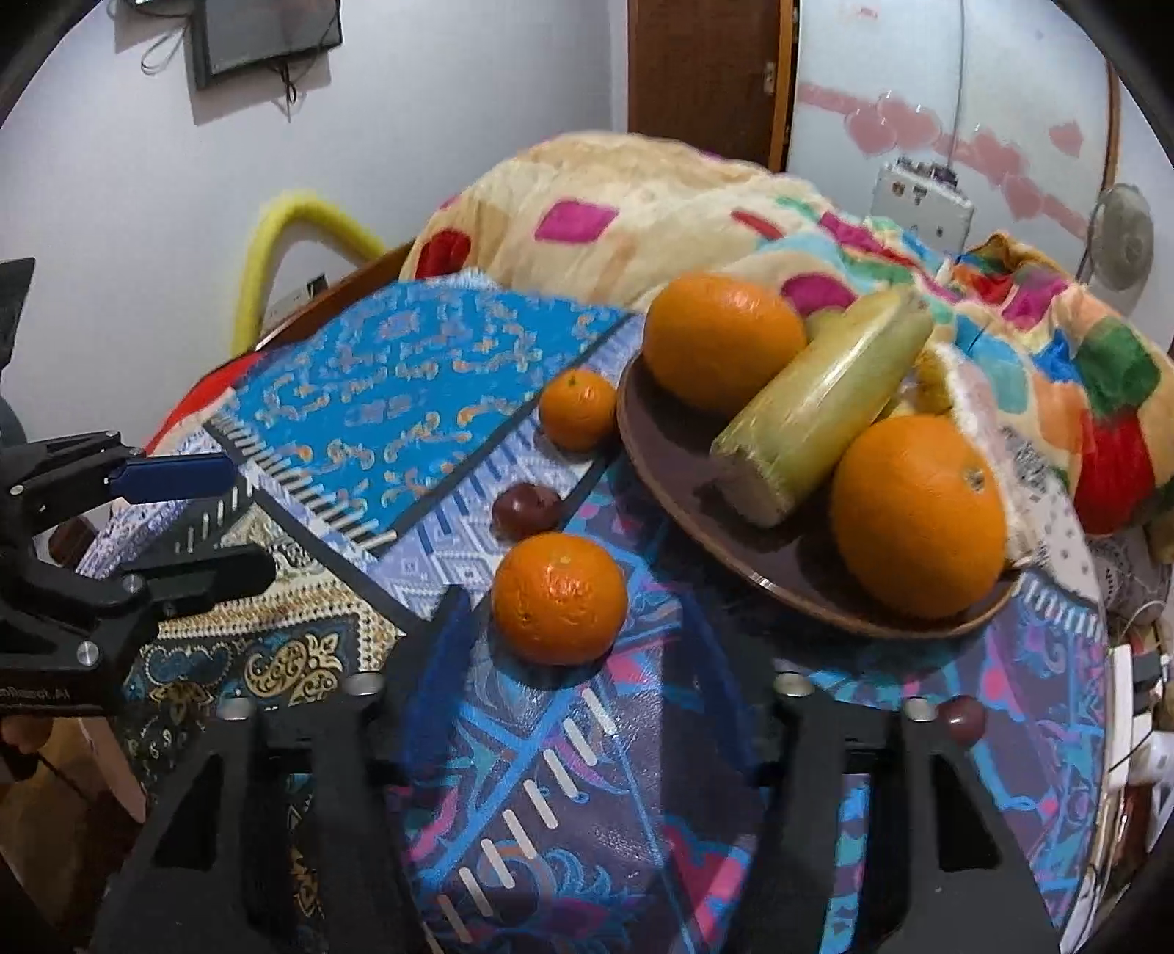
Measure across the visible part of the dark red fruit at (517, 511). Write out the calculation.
Real span ≈ 2.5 cm
Edges: (491, 521), (560, 497)
Span in the image = √((560 - 491)² + (521 - 497)²) = 73 px
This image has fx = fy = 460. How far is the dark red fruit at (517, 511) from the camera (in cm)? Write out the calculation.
Distance = focal length × real span / span in the image = 460 × 2.5 / 73 = 15.8 cm
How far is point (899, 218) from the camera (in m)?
1.021
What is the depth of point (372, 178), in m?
1.032
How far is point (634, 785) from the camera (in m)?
0.096
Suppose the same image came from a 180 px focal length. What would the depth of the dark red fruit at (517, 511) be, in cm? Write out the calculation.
Distance = focal length × real span / span in the image = 180 × 2.5 / 73 = 6.2 cm
